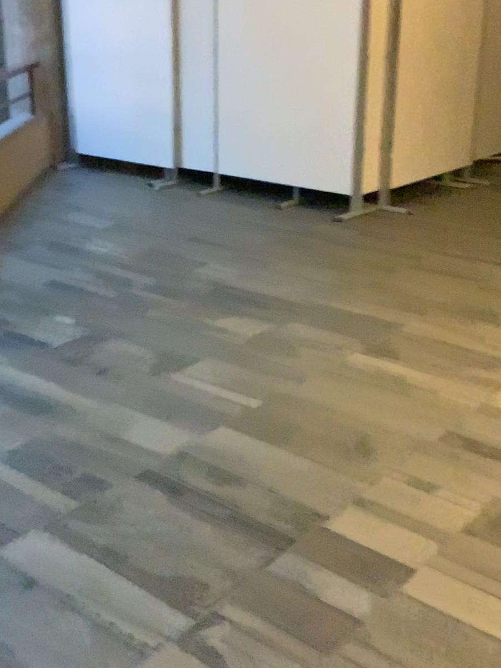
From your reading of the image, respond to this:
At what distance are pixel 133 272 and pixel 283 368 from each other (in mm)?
1417

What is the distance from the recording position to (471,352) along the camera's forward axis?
12.4ft

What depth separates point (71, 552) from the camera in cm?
244

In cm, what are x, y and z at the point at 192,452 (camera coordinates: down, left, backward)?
(38, 19, -296)

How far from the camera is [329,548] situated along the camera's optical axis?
249 centimetres

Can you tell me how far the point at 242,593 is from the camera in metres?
2.30

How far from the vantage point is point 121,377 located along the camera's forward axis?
351cm

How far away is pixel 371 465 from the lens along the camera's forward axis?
2.91 meters

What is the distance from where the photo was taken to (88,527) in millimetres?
2552

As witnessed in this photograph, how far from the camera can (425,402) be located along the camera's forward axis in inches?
131

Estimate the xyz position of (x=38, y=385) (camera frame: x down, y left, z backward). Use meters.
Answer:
(0.20, 0.82, -3.43)

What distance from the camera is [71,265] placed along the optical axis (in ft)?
15.8

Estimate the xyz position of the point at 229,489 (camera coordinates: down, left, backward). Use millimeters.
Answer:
(468, 65, -2752)
